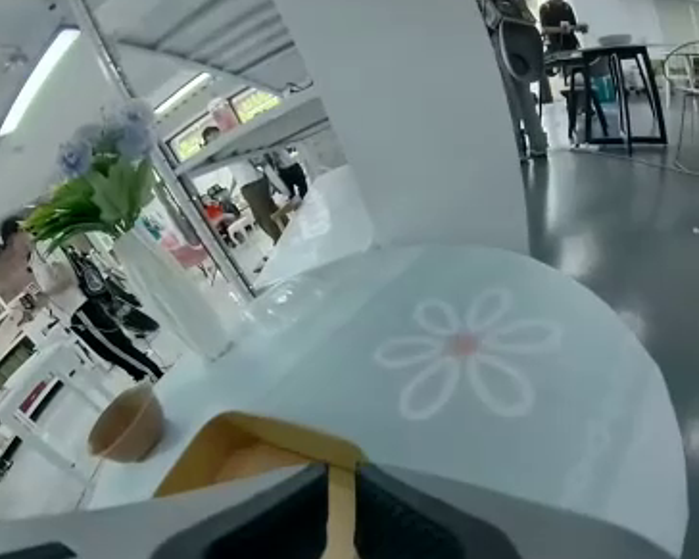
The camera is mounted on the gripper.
Q: Based on this photo, what's the distance between the spot at <137, 216> and the spot at <540, 179> in centimetres?
A: It comes to 216.3 cm.
Q: Less than 300 cm between the lens and the spot at <540, 179>? True or false?
A: true
Q: Tell me by how much the spot at <523, 212> is farther from the camera than the spot at <137, 216>. Give it in centimetres.
A: 12.7 cm farther.
Q: What is the direct line distance between the spot at <523, 212> and the spot at <219, 396> in centimetres?
A: Looks like 52.9 cm.
Q: Not the pixel distance, the real one: how far is the spot at <323, 145> from the spot at <534, 285> in centimetres?
A: The distance is about 281.8 cm.
